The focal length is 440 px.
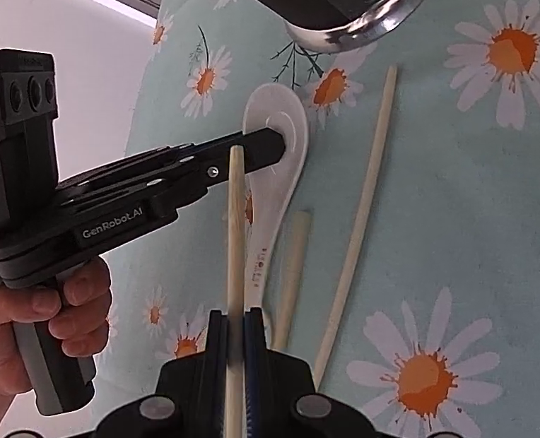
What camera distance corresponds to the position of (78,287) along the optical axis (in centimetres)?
20.5

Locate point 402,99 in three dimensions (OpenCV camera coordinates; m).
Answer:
(0.061, -0.054, 0.185)

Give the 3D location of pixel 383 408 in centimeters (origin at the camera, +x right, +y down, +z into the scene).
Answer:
(4.6, 7.5, 15.6)

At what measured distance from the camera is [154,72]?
0.407 metres

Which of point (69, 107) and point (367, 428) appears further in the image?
point (69, 107)

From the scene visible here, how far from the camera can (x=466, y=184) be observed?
0.155m

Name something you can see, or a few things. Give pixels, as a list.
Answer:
- chopstick [234,243]

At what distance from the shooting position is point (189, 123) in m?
0.326

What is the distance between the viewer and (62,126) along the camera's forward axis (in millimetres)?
1392

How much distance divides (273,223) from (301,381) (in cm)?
14.2

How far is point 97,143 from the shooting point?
58.26 inches

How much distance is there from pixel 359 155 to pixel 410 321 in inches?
3.13

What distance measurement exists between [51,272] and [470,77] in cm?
19.5

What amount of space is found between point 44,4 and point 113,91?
45.7 centimetres

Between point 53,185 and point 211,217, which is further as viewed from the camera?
point 211,217

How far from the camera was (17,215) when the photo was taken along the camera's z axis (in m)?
0.174

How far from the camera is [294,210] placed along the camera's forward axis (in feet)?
0.723

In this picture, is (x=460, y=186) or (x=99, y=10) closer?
(x=460, y=186)
